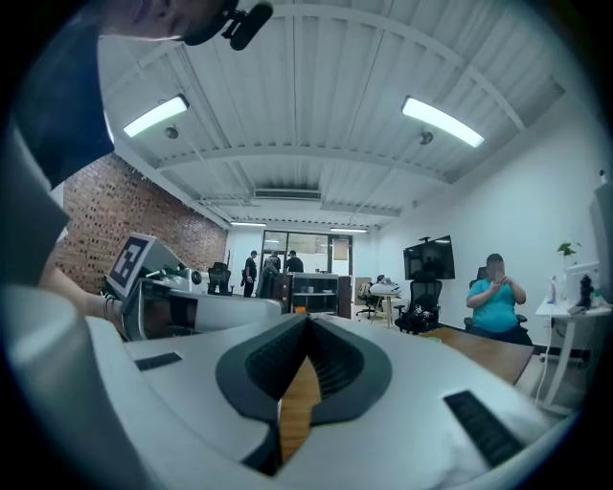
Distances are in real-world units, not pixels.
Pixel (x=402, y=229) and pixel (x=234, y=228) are 198.1 in apart.
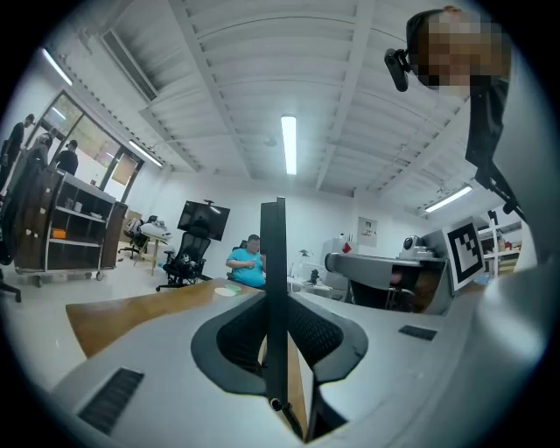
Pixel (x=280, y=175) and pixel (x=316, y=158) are 40.9 in apart.
